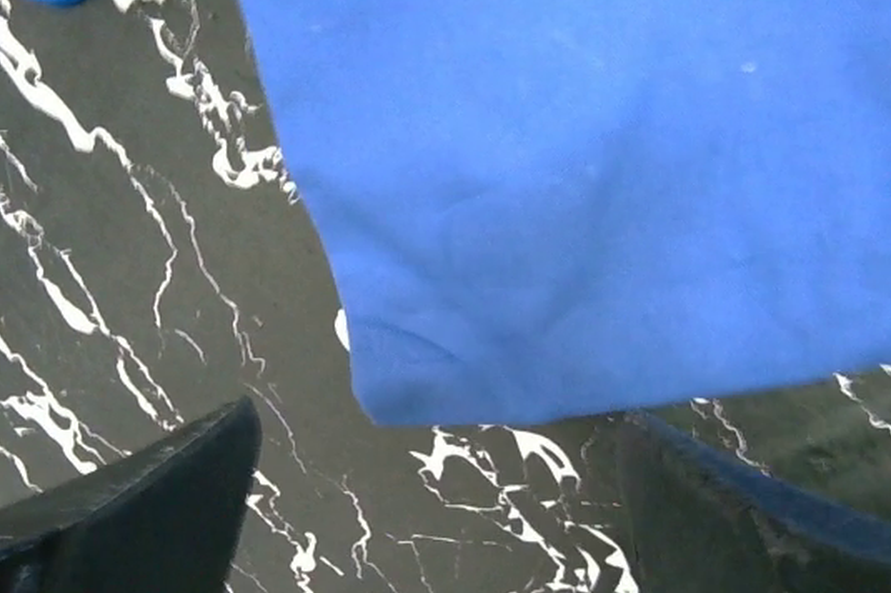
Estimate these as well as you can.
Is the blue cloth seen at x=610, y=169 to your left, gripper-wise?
No.
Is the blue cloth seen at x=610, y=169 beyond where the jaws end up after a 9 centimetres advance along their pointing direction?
No.
